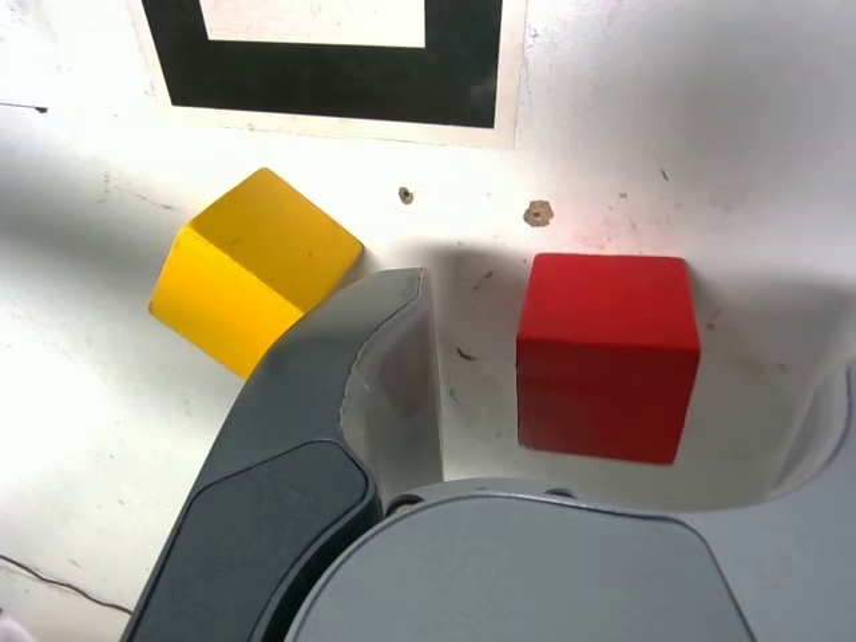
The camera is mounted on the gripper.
<question>For my lab report, what is the width of the red cube seen at (607, 335)?
1) 8.2 centimeters
2) 4.0 centimeters</question>
<answer>2</answer>
<question>Please identify which of the yellow cube seen at (262, 254) and the red cube seen at (607, 335) is nearest the camera.
1) the red cube
2) the yellow cube</question>
<answer>1</answer>
<question>Taking depth into account, what's the distance between the yellow cube seen at (262, 254) and the black strip seen at (442, 83)?
1) 3.3 centimeters
2) 6.4 centimeters</question>
<answer>2</answer>
